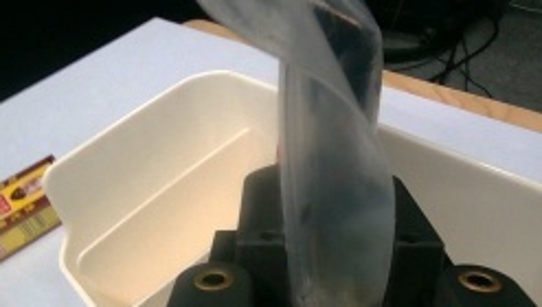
Given the surface at (319, 141) and the surface at (385, 3), return the one farther from the camera.
[1] the surface at (319, 141) [2] the surface at (385, 3)
[2] the surface at (385, 3)

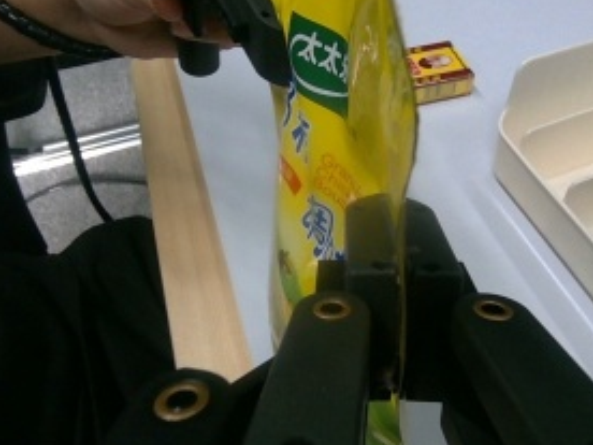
Given the surface at (557, 297) and the surface at (61, 175), return the one farther from the camera.
[1] the surface at (61, 175) [2] the surface at (557, 297)
[1] the surface at (61, 175)

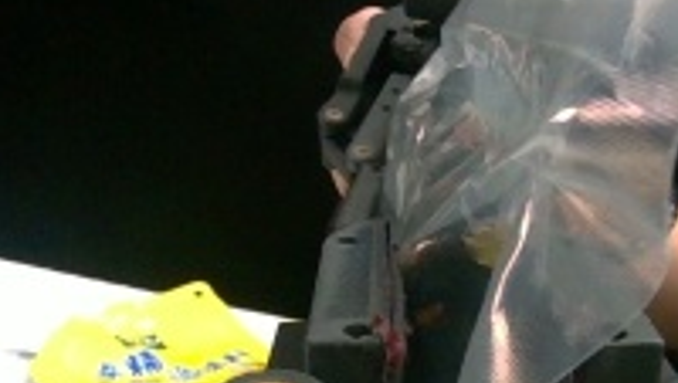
Given the surface at (350, 286) and the surface at (103, 99), return the one farther from the camera.
[1] the surface at (103, 99) [2] the surface at (350, 286)
[1] the surface at (103, 99)

